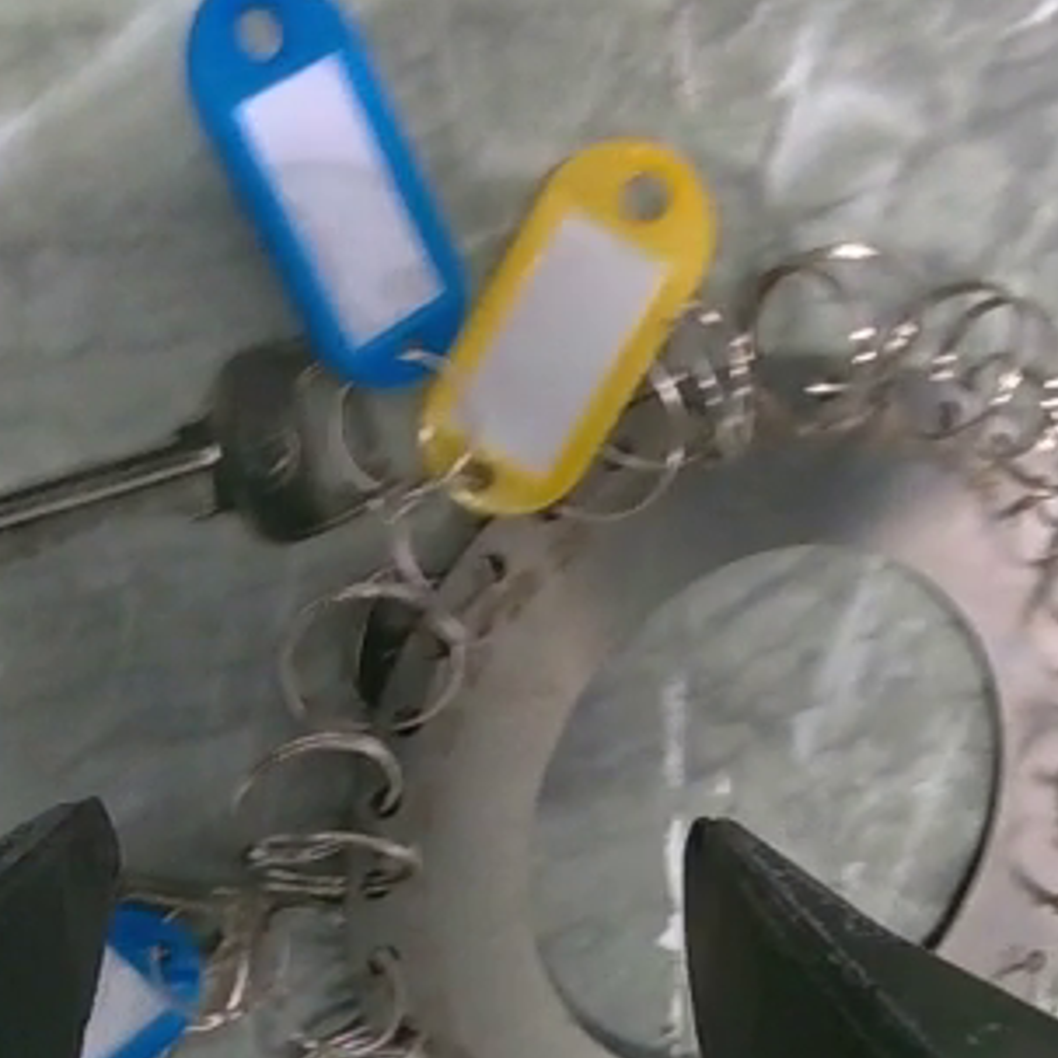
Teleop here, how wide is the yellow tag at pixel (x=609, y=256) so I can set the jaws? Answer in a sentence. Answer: To grasp the yellow tag at pixel (x=609, y=256), the gripper must open about 2.2 cm.
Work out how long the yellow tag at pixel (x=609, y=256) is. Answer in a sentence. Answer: The maximum extent of the yellow tag at pixel (x=609, y=256) is roughly 4.9 cm.
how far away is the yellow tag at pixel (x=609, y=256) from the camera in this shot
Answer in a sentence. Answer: The distance between the camera and the yellow tag at pixel (x=609, y=256) comes out to 16.7 cm.
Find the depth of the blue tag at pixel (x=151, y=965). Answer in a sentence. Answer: From where the picture was taken, the blue tag at pixel (x=151, y=965) is about 17.7 cm away.
